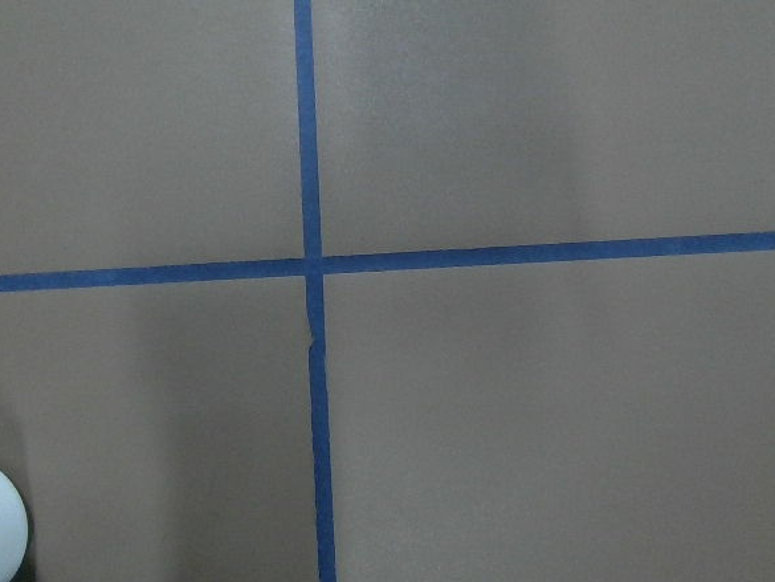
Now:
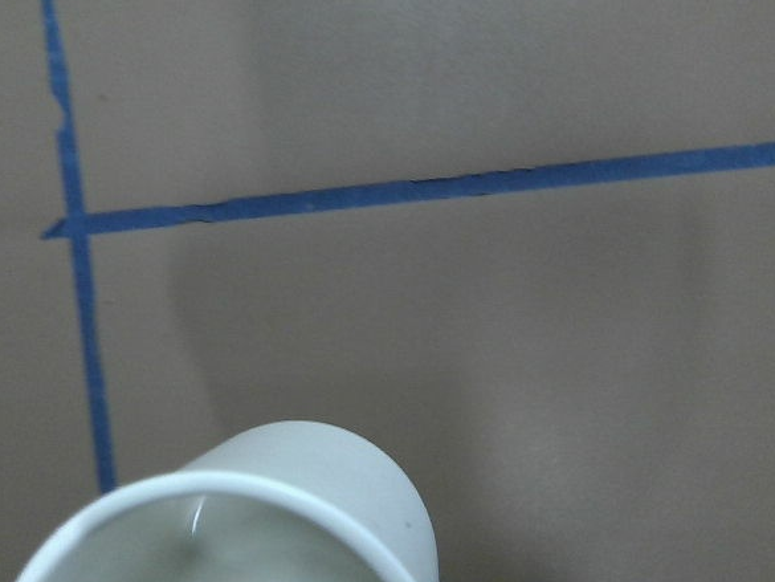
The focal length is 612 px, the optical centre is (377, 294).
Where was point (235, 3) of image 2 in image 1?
out of view
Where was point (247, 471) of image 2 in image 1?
out of view
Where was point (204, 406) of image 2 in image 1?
out of view
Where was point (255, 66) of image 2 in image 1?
out of view
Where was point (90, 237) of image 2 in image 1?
out of view
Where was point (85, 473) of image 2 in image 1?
out of view
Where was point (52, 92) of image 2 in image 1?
out of view
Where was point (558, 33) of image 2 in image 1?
[12, 177]
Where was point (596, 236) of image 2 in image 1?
[35, 330]
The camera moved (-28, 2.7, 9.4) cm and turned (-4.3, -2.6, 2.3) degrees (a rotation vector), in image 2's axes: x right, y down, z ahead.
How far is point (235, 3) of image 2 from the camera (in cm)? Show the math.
Same point in image 1: out of view, so can't triangulate
Depth by eye ≈ 28.0 cm
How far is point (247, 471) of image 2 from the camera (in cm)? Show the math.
Same point in image 1: out of view, so can't triangulate
Depth by eye ≈ 16.4 cm
